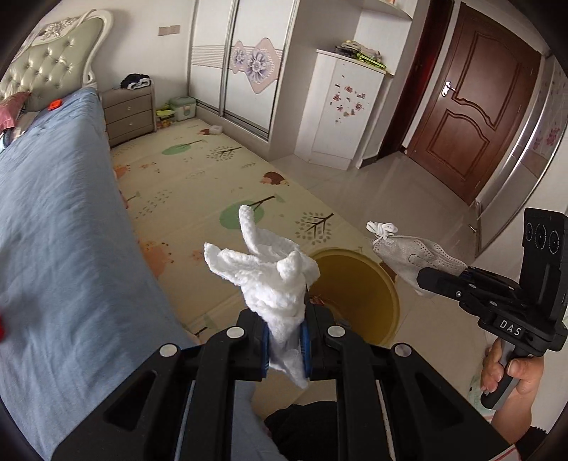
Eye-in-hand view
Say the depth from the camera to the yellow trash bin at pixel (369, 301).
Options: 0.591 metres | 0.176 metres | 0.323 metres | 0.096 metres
0.591 metres
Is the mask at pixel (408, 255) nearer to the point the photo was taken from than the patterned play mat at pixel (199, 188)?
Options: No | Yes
Yes
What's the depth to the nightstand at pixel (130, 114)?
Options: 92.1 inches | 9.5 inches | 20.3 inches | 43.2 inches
43.2 inches
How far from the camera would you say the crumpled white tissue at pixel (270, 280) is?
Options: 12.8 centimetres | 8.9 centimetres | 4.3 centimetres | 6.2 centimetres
8.9 centimetres
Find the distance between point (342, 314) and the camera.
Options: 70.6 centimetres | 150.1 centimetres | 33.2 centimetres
70.6 centimetres
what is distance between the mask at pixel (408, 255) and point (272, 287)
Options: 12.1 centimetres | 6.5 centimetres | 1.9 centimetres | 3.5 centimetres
12.1 centimetres
